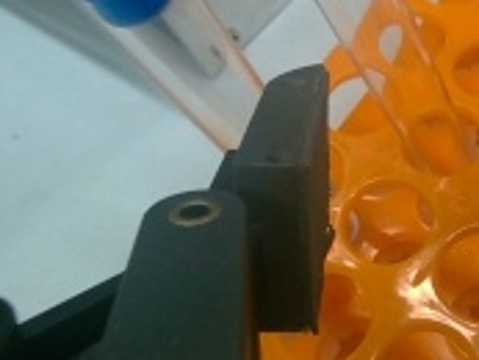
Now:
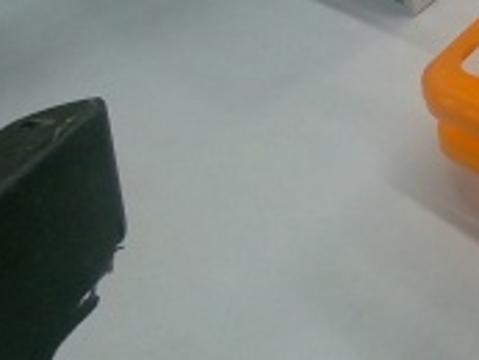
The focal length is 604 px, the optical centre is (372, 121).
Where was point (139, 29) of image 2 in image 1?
out of view
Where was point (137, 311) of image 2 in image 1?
out of view
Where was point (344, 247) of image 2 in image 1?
out of view
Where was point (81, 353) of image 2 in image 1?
out of view
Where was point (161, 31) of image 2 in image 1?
out of view
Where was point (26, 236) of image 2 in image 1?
on the gripper
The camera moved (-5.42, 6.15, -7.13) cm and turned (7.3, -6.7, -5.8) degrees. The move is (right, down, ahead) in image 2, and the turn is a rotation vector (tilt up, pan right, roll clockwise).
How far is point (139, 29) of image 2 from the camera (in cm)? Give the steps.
In image 1: out of view, so can't triangulate
Depth ≈ 34.7 cm
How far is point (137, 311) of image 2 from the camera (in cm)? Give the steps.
In image 1: out of view, so can't triangulate
Depth ≈ 21.0 cm
